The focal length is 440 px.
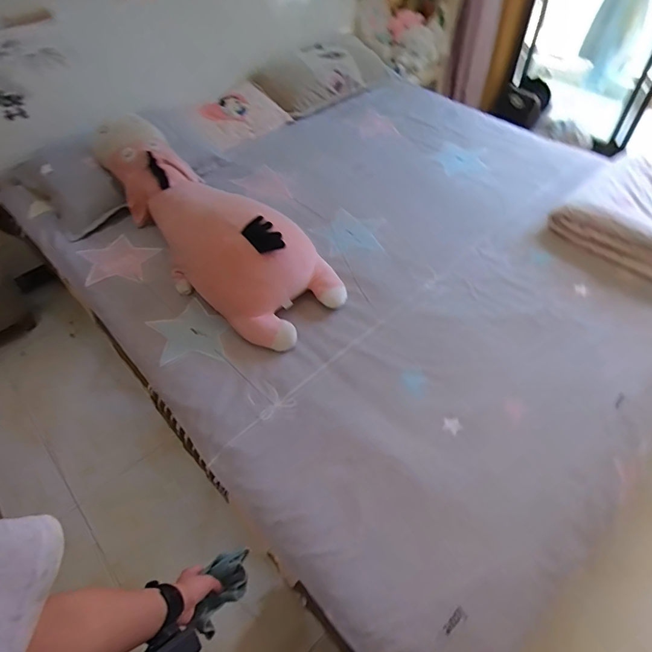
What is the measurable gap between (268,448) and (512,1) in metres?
2.191

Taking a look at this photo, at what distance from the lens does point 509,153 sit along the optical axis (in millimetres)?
1725

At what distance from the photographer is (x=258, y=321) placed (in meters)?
1.124

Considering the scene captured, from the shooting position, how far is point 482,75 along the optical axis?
2.178 m

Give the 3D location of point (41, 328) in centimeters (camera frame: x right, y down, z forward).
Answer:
(-102.4, 1.0, 158.1)

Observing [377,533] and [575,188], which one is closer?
[377,533]

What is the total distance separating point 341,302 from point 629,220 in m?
0.842

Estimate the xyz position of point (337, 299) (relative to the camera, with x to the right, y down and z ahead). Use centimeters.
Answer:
(3.3, -7.3, 123.0)

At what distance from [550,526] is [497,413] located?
0.251 m

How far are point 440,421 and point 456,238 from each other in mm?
641

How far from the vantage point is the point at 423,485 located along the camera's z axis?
924mm

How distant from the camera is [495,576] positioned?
2.631 feet

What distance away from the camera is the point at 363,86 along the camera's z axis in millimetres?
1859

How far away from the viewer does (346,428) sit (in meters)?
0.996

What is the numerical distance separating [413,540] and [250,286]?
2.288 feet

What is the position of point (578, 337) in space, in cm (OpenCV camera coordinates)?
(66.8, 3.1, 116.4)

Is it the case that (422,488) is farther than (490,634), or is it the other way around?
(422,488)

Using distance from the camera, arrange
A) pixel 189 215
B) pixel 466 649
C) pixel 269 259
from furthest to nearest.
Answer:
pixel 189 215, pixel 269 259, pixel 466 649

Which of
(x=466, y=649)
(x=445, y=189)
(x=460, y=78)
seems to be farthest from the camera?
(x=460, y=78)

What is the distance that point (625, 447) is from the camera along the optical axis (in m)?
0.944

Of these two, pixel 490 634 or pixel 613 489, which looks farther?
pixel 613 489

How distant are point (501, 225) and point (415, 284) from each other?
357 mm

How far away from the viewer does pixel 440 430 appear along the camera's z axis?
3.239 feet
